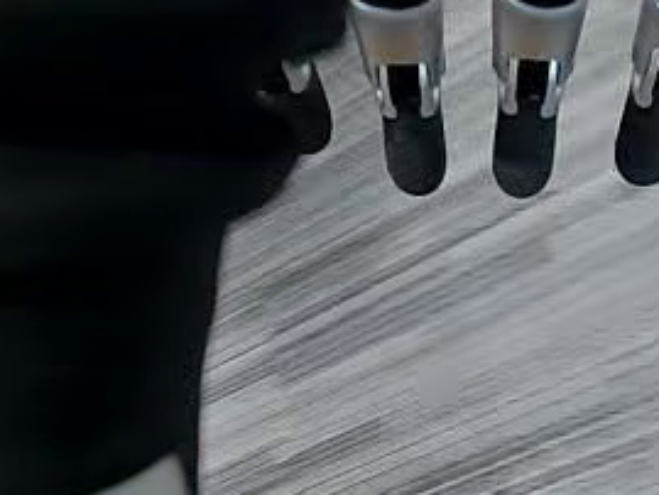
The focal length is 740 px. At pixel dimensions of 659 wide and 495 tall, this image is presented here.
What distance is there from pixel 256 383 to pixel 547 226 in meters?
0.367

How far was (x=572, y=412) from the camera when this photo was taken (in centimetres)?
61.9

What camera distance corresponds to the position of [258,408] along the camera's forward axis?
0.828 meters

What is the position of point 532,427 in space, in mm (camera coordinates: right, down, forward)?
(182, 162, 637)

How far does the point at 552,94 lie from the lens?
0.165 m

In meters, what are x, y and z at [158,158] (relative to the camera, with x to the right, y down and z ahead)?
(-0.014, -0.007, 0.068)

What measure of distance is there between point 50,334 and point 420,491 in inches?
26.03

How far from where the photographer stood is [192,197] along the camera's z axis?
7.1 centimetres

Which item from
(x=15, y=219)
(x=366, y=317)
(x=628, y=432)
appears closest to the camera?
(x=15, y=219)

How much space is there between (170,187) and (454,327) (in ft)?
2.178

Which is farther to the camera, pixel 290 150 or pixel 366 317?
pixel 366 317

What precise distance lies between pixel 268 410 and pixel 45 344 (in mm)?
767

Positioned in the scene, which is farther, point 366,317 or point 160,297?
point 366,317

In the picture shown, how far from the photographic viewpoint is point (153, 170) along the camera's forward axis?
68mm

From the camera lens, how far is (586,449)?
60.1 centimetres

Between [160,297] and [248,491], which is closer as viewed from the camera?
[160,297]

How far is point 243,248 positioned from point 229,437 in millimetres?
218

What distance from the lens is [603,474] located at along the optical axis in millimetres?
586

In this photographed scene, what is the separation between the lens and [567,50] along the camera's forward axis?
15.3 cm

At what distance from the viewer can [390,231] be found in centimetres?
79.5

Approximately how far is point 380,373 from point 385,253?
0.128 metres

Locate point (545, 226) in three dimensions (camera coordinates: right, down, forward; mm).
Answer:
(203, -22, 689)

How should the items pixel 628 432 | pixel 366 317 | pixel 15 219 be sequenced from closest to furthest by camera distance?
pixel 15 219, pixel 628 432, pixel 366 317
